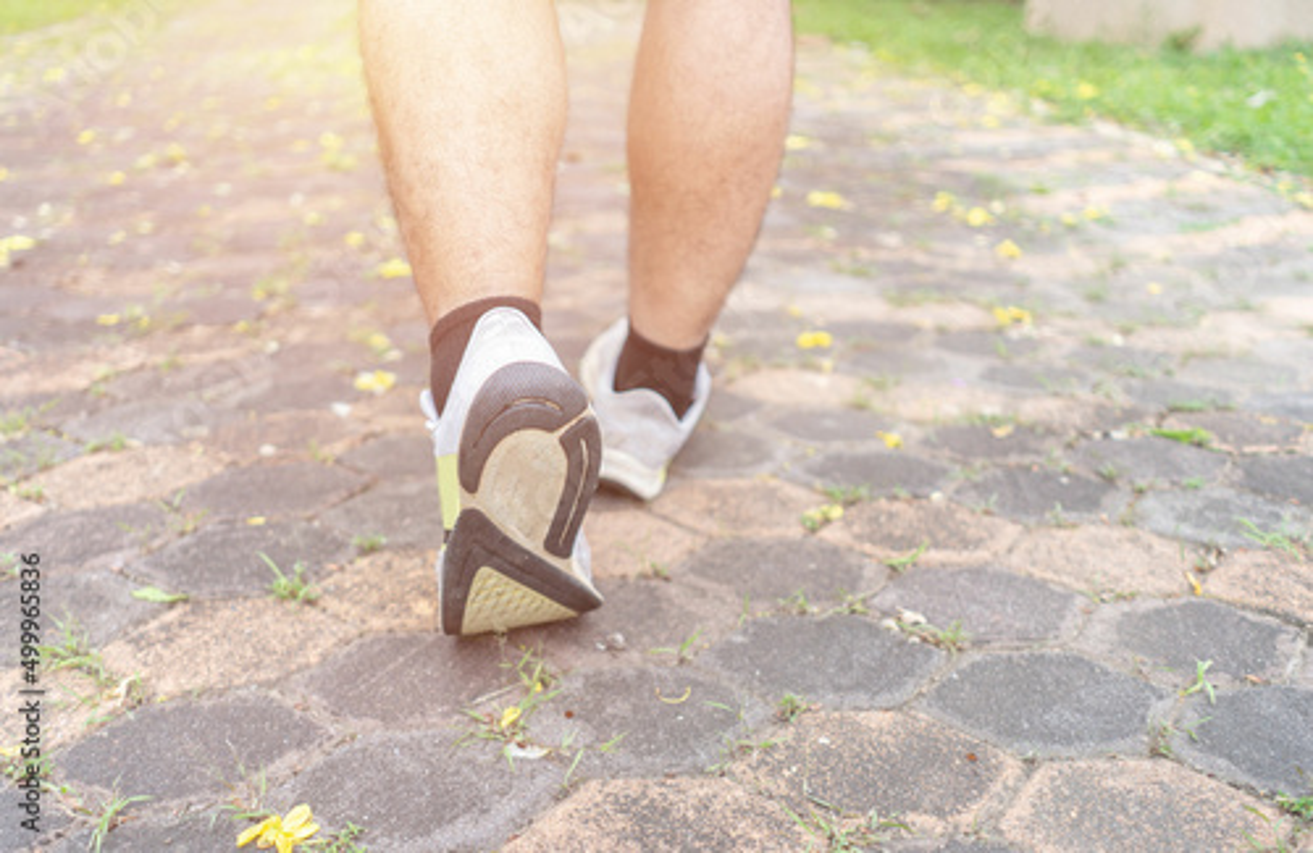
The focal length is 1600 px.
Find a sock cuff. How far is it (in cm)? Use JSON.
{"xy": [481, 311], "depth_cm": 111.5}
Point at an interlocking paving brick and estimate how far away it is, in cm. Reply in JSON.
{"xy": [883, 767], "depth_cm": 108.3}
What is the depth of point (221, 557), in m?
1.346
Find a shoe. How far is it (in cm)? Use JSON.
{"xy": [513, 484], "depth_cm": 108.2}
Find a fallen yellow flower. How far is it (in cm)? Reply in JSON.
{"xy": [282, 830], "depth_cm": 101.6}
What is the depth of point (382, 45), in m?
1.147
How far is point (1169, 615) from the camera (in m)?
1.252
